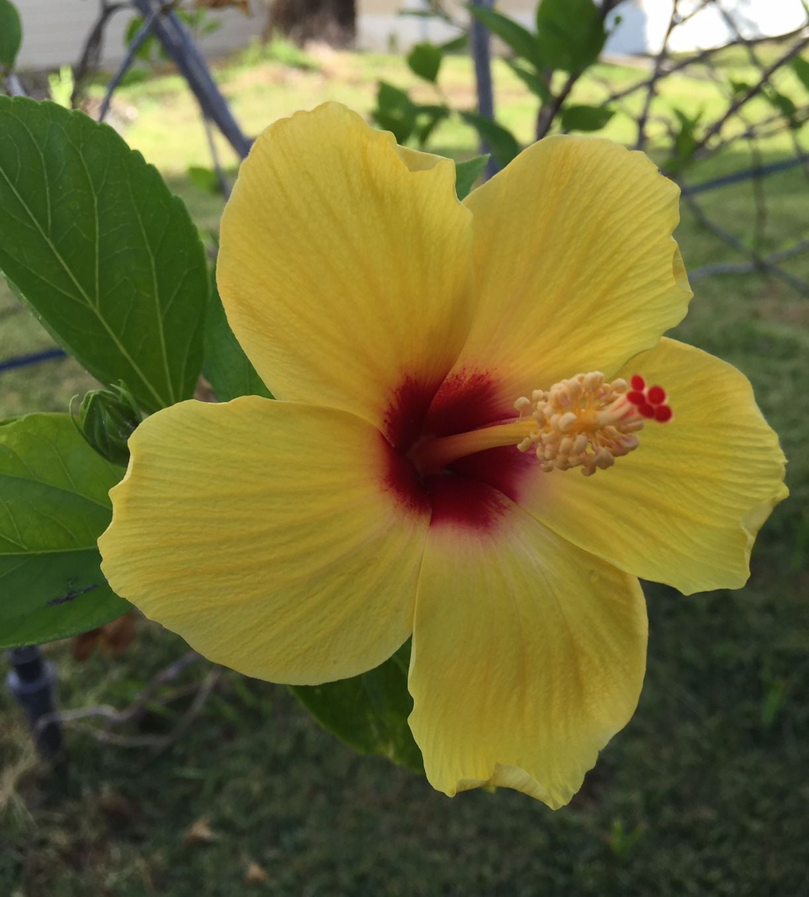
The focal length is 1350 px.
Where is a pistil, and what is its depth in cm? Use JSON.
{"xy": [560, 426], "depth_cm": 26.5}
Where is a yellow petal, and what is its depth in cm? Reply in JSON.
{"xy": [266, 539], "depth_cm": 25.4}
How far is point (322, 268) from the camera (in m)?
0.26
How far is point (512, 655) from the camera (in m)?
0.27
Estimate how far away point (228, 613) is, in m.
0.25
